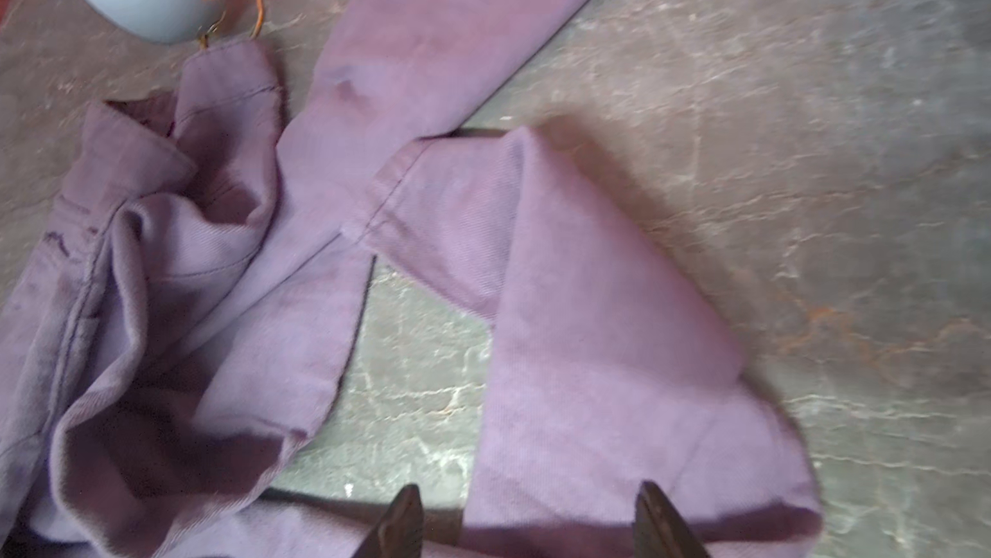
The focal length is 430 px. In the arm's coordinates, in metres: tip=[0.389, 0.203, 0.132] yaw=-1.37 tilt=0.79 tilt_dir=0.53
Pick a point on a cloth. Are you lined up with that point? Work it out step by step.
Cloth: at (142, 510)
Spot straight below the gripper: (596, 451)
Error right in the image ≈ -0.208 m
Error up in the image ≈ -0.025 m
Image right, in the arm's axes = (cos(yaw), sin(yaw)) = (cos(-1.37), sin(-1.37)) = (0.199, -0.980)
Image up, in the arm's axes = (-sin(yaw), cos(yaw)) = (0.980, 0.199)
Move = error right × image right + error up × image up = -0.208 × (0.199, -0.980) + (-0.025) × (0.980, 0.199) = (-0.066, 0.199) m
Target = tip + move = (0.389, 0.203) + (-0.066, 0.199) = (0.323, 0.402) m
Length of the move = √((-0.066)² + 0.199²) = 0.210 m
Lined up (within 0.02 m)? 0.210 ≥ 0.02, so no
